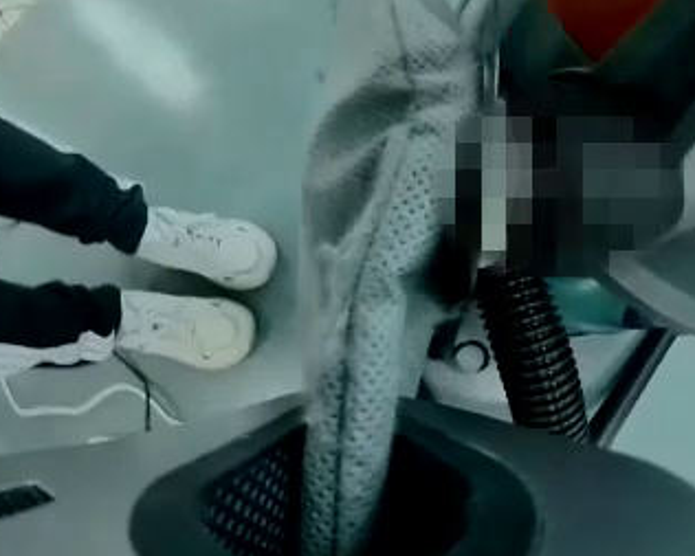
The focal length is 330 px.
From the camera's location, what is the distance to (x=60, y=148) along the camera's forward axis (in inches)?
11.82

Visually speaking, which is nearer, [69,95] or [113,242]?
[113,242]

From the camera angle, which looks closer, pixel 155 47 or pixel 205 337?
pixel 205 337

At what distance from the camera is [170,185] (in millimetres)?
540

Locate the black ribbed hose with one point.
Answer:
(531, 343)

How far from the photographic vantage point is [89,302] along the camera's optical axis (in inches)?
13.90

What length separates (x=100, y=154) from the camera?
0.58 metres

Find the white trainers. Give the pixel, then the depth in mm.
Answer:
(212,249), 439 mm

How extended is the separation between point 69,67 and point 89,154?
0.42 m

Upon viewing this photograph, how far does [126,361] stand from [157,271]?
159 mm

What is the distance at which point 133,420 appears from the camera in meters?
0.48

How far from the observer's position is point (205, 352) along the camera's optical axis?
435mm

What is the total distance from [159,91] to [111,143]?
15.5cm

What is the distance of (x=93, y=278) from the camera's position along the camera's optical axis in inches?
20.67

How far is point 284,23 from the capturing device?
58.3 cm

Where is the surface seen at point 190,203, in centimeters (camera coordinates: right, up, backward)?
(-27.1, 12.3, -52.8)

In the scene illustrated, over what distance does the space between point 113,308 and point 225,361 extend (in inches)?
6.48

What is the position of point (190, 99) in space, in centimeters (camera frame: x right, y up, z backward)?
(-32.0, 35.2, -57.2)

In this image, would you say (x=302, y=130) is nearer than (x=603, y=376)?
No
